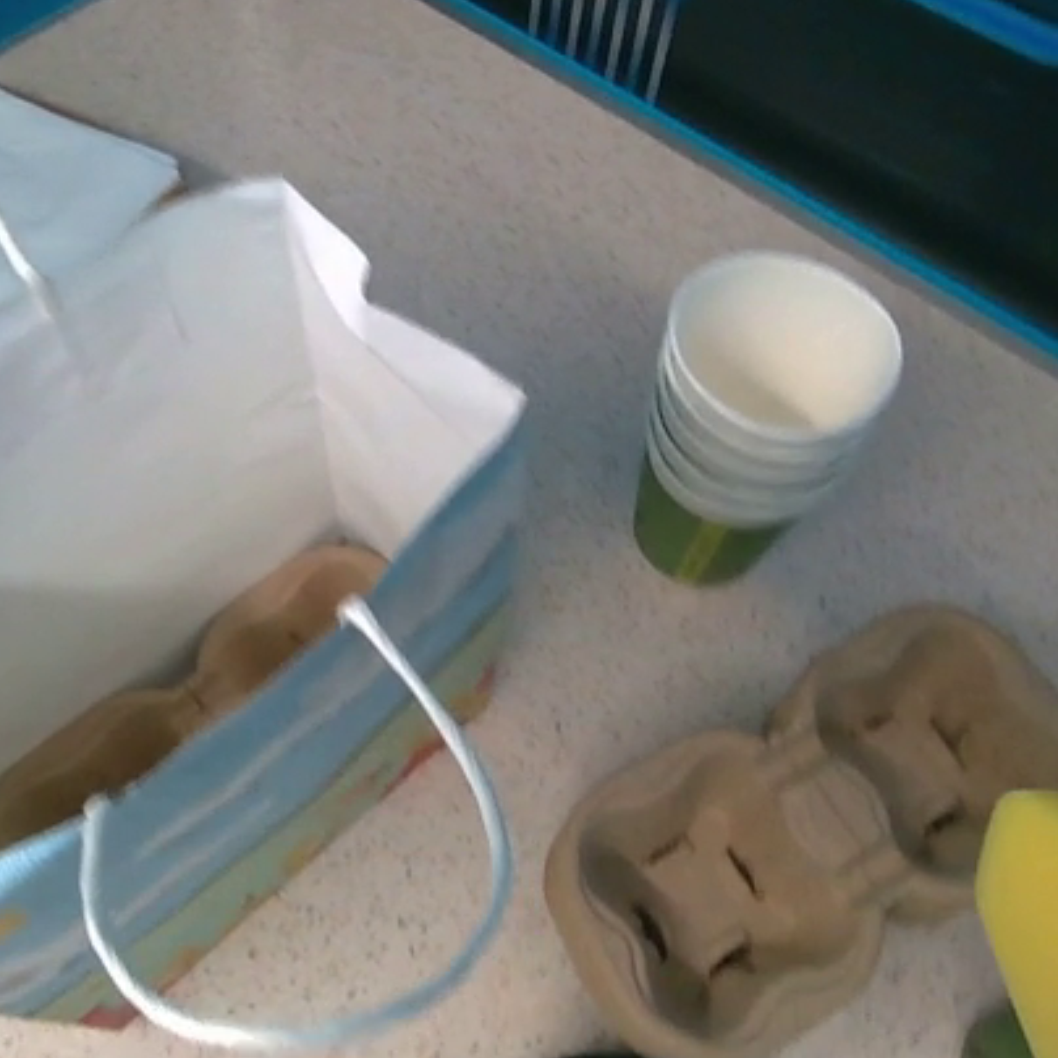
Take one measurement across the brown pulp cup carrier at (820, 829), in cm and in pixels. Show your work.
Real size ≈ 21.7 cm
Edges: (586, 985), (1044, 680)
Apparent size = √((1044 - 586)² + (985 - 680)²) = 550 px
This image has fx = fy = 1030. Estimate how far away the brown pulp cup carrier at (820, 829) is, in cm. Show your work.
Depth = focal length · real size / apparent size = 1030 · 21.7 / 550 = 40.6 cm
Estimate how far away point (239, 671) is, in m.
0.470
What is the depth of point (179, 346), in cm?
33.9
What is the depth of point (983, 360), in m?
0.607
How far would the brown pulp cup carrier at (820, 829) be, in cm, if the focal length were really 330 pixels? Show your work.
Depth = focal length · real size / apparent size = 330 · 21.7 / 550 = 13.0 cm
